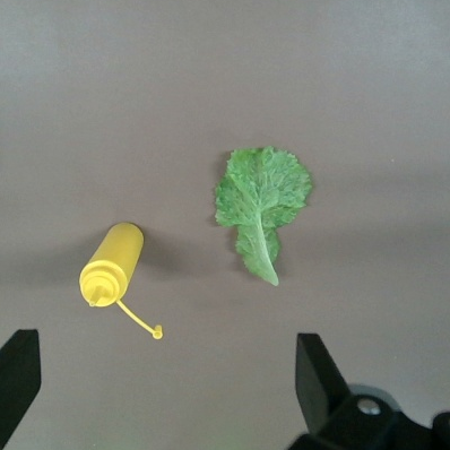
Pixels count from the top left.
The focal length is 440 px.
A pointer held at the leaf should indicate the yellow squeeze bottle @ <105, 275>. Which way in the image does it aim horizontally, left or right? left
If an outpainting tool extended the scene outward past the yellow squeeze bottle @ <105, 275>, away from the leaf, which border would grow, left or right? left
